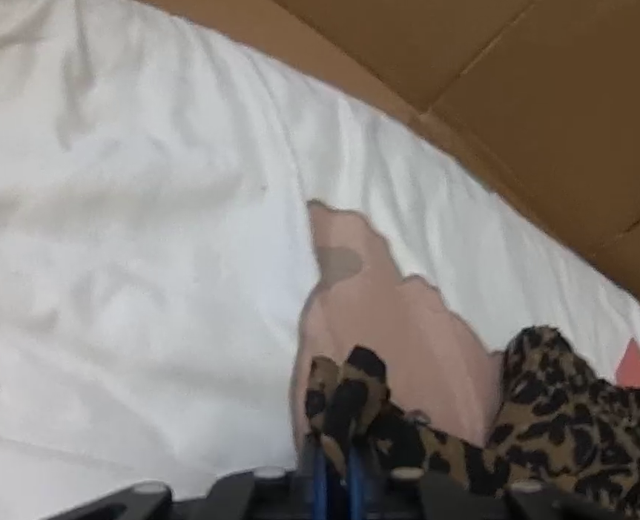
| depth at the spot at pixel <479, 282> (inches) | 13.1 |
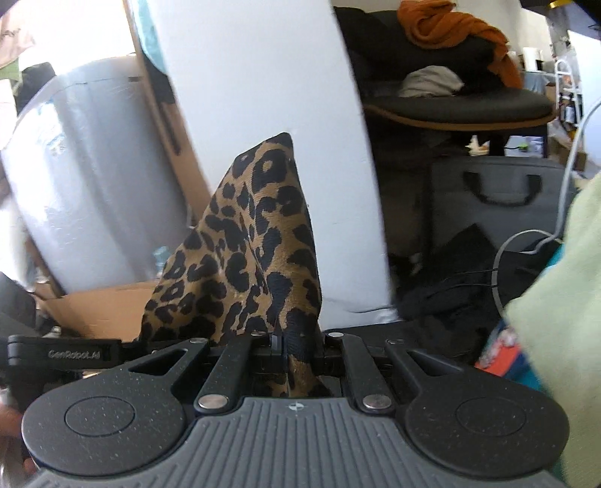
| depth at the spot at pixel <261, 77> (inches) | 12.3 |
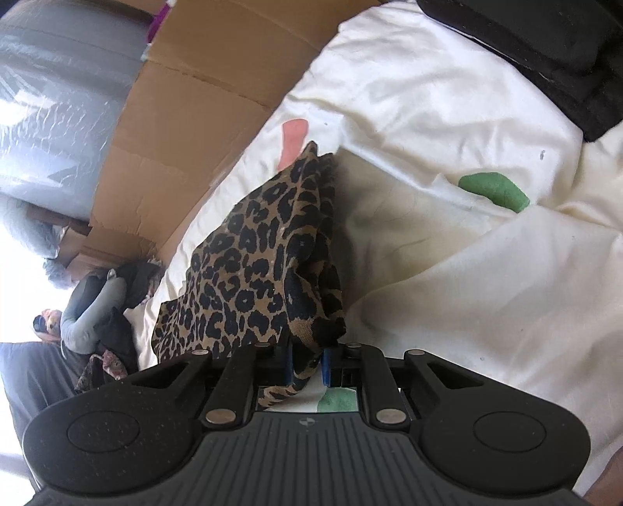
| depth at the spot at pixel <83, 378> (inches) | 22.9 |
